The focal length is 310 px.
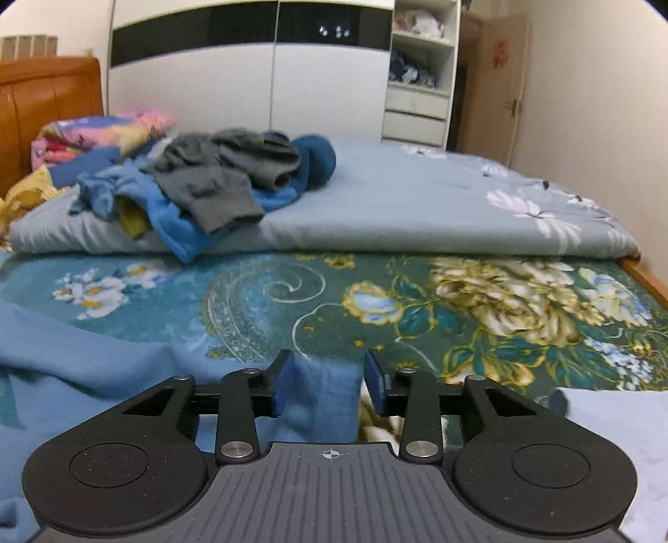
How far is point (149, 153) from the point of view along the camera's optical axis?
3.455 ft

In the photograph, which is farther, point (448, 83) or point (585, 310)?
point (448, 83)

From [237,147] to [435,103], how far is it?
1.626 m

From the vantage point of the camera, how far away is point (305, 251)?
0.466 m

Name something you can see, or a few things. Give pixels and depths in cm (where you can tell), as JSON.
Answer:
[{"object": "white wardrobe", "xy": [250, 84], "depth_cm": 143.7}, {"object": "pale blue garment", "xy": [617, 435]}, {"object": "rolled grey quilt", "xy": [417, 217], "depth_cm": 49.1}, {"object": "floral bedspread", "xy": [417, 301], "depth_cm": 37.5}]

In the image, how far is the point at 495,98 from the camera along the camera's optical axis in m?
2.440

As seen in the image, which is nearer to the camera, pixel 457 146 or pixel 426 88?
pixel 426 88

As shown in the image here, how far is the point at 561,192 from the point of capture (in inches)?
30.11

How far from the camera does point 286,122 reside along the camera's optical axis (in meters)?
1.584

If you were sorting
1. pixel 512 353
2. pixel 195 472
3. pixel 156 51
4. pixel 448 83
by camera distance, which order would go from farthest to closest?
pixel 448 83, pixel 156 51, pixel 512 353, pixel 195 472

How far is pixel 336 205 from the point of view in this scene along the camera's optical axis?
1.686 feet

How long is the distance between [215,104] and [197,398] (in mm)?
1858

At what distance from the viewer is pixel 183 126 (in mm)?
1512

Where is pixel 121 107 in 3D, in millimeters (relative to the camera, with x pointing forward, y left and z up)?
(1363, 1280, 1092)

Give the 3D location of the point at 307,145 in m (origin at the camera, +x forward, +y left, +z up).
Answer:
(0.547, 0.043, 0.263)

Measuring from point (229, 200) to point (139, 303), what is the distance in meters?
0.185

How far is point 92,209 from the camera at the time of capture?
432 mm

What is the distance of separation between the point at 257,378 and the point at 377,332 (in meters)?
0.243
